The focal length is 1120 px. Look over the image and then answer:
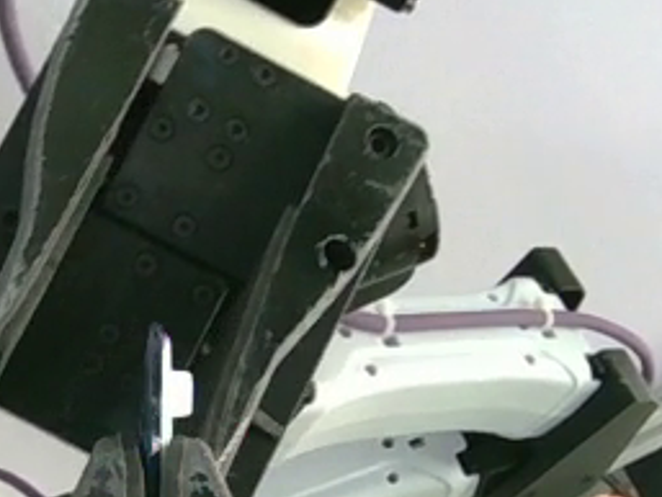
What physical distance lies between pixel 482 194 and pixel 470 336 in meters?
0.34

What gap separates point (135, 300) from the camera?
0.25 metres

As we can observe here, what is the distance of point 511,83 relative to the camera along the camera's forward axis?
806mm

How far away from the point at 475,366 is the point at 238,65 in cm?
25.3

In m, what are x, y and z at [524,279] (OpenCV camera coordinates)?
(0.087, 0.015, 0.533)

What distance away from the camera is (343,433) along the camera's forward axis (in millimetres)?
452

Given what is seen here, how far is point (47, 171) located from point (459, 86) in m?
0.61

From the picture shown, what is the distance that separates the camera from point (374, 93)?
788 mm

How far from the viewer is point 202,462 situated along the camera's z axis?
12.8 centimetres

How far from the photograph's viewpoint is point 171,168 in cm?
25.7

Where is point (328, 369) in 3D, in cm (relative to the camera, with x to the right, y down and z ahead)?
(-0.2, 4.7, 43.1)

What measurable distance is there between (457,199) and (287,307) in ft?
1.98

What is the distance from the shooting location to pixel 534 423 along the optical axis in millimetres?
539

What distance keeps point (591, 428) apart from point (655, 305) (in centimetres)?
36.1

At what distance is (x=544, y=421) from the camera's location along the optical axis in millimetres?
539

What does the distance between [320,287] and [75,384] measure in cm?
6.3

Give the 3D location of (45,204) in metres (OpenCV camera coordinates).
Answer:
(-0.055, -0.008, 0.208)

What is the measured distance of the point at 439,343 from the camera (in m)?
0.47
